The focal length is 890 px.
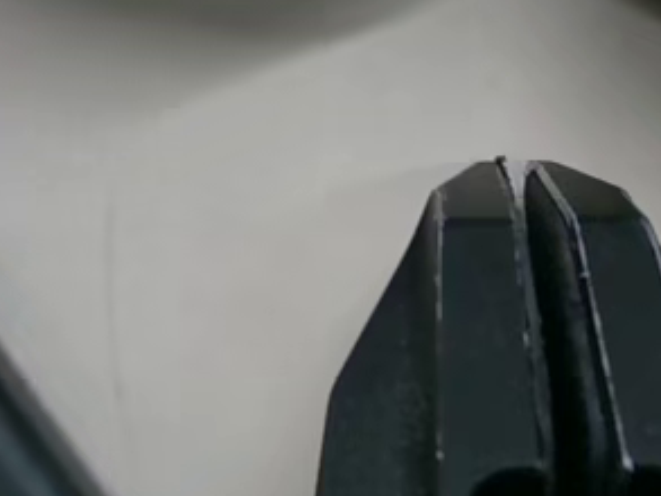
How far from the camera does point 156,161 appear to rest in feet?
0.348

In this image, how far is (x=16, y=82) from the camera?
11.0 centimetres

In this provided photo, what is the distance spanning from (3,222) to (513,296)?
64 mm

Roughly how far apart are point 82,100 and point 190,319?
3.0 cm

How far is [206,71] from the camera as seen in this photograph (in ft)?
0.358

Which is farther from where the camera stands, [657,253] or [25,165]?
[25,165]

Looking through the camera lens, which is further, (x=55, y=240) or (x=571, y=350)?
(x=55, y=240)

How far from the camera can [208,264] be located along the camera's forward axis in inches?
3.99

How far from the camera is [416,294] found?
6.8 cm

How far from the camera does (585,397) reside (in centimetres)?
6.0

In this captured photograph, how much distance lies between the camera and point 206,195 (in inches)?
4.10

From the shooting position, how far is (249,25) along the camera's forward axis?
4.35 inches

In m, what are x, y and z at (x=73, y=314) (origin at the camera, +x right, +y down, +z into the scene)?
(-0.027, 0.007, 0.101)

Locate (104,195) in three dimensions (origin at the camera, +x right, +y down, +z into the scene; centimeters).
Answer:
(-2.5, -0.6, 10.5)

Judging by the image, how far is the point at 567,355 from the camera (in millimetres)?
64

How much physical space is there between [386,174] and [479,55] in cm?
2.0

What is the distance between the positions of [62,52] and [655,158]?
0.237 ft

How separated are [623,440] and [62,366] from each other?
63 mm

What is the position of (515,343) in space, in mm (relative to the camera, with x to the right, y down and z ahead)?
(13, 7, 62)

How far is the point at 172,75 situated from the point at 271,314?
0.032 m
